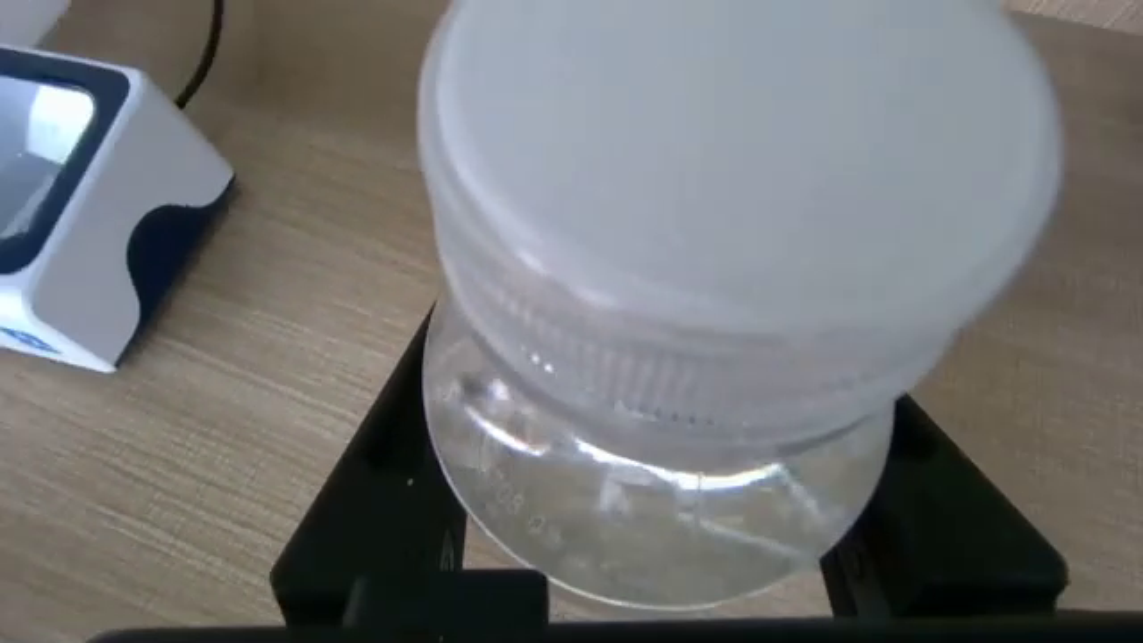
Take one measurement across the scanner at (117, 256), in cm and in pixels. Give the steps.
Actual size ≈ 12.4 cm
Edge pixels: (117, 66), (117, 365)
Size in pixels = 365 - 66 = 299 px
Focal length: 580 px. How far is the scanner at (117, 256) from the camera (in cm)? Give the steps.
Distance from the camera = focal length * actual size / size in pixels = 580 * 12.4 / 299 = 24.1 cm
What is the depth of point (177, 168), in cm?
25.7
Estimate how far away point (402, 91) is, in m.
0.312
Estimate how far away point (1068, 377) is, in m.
0.251
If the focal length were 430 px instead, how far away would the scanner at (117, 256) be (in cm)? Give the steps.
Distance from the camera = focal length * actual size / size in pixels = 430 * 12.4 / 299 = 17.8 cm
